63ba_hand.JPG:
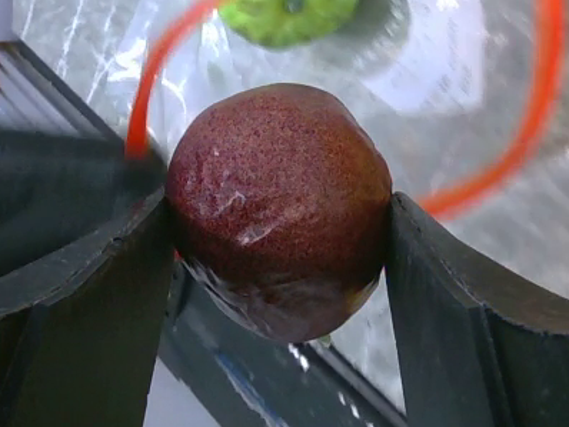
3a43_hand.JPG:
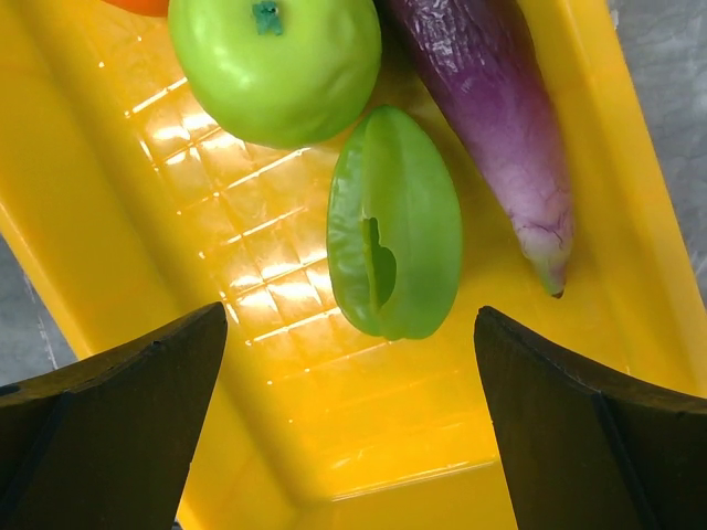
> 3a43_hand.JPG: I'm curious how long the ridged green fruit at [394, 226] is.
close to 9.6 cm
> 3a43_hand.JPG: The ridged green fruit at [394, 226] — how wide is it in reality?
Close to 5.3 cm.
